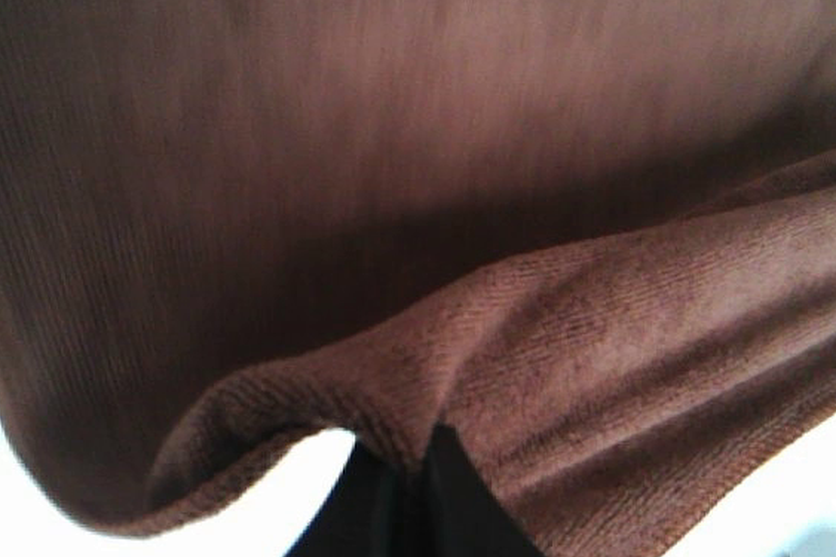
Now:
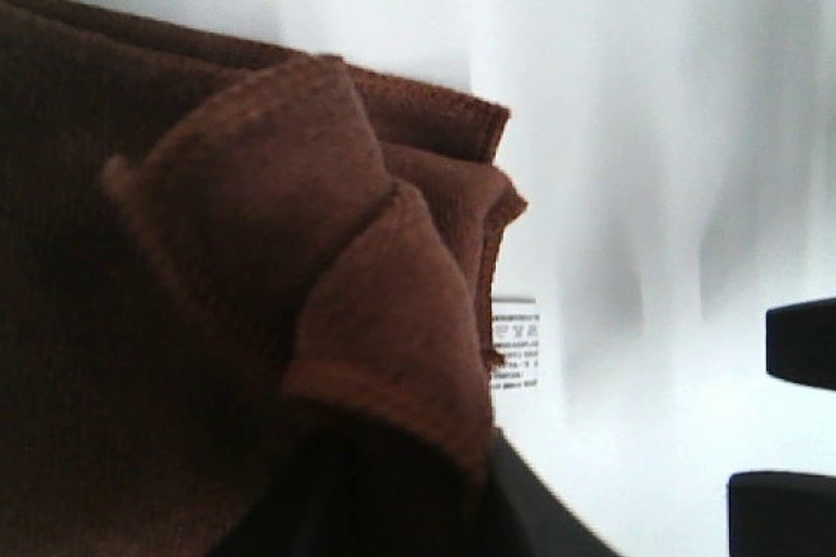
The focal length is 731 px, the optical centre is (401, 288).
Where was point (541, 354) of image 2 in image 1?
out of view
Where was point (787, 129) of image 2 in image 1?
out of view
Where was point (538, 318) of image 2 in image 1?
out of view
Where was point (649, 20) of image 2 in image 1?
out of view
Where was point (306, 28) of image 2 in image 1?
out of view
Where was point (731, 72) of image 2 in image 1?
out of view
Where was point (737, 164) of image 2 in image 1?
out of view
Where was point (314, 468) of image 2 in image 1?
on the gripper
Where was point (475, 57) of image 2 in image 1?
out of view
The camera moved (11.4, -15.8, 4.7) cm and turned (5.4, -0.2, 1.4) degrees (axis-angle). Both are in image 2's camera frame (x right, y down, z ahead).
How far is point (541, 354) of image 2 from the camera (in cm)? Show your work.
Match in image 1: out of view, so can't triangulate
Estimated depth ≈ 21.1 cm
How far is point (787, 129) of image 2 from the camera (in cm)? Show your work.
Match in image 1: out of view, so can't triangulate
Estimated depth ≈ 27.0 cm
